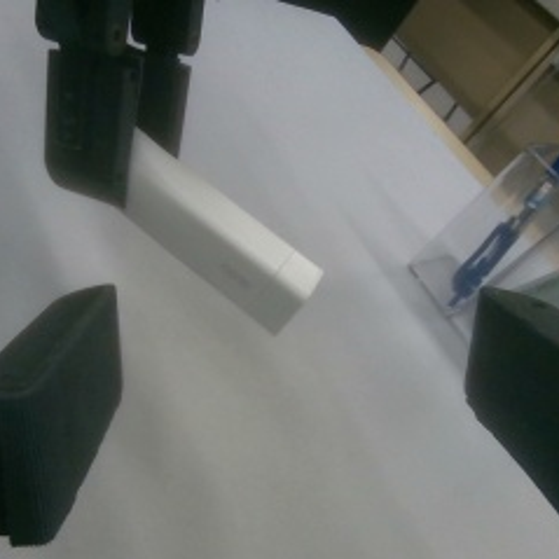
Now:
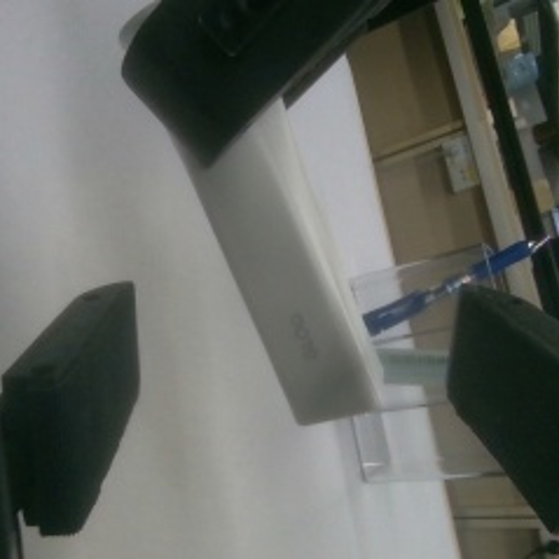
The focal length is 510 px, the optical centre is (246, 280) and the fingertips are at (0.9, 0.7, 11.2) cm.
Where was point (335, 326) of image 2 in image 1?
[254, 264]
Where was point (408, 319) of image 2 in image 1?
[503, 256]
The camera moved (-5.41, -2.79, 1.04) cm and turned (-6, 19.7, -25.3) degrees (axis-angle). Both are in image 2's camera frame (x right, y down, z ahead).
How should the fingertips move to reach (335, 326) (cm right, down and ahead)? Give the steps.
In image 1: (254, 264)
Lens distortion: small
Without the rotation = (254, 264) rotated by (6, -19.7, 25.3) degrees = (96, 174)
Parallax in x = 96 - 335 = -239 px
Pixels from centre = 96 - 246 = -150 px
Depth = (focal length × move right - pixels from centre × move ahead) / parallax = (510 × (-5.41) - (-150) × 1.04) / (-239) = (-2759.1 - (-156)) / (-239) = -2603.1 / (-239) = 10.9 cm
Right of the camera = (x - centre x) × depth / focal length = (335 - 246) × 10.9 / 510 = 1.9 cm
Down from the camera = (y - centre y) × depth / focal length = (326 - 280) × 10.9 / 510 = 1.0 cm
Offset = (right, down, depth) - fingertips = (1.9, 1.0, 10.9) - (0.9, 0.7, 11.2) = (1.0, 0.3, -0.3) cm
Is that point where the fingertips would close? yes
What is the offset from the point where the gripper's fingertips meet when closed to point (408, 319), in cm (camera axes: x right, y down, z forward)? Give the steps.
In image 1: (503, 256)
Lens distortion: small
Without the rotation = (503, 256) rotated by (6, -19.7, 25.3) degrees = (312, 274)
Parallax in x = 312 - 408 = -96 px
Pixels from centre = 312 - 246 = 66 px
Depth = (focal length × move right - pixels from centre × move ahead) / parallax = (510 × (-5.41) - 66 × 1.04) / (-96) = (-2759.1 - 68.64) / (-96) = -2827.74 / (-96) = 29.5 cm
Right of the camera = (x - centre x) × depth / focal length = (408 - 246) × 29.5 / 510 = 9.4 cm
Down from the camera = (y - centre y) × depth / focal length = (319 - 280) × 29.5 / 510 = 2.3 cm
Offset = (right, down, depth) - fingertips = (9.4, 2.3, 29.5) - (0.9, 0.7, 11.2) = (8.5, 1.6, 18.3) cm
Is that point where the fingertips would close? no
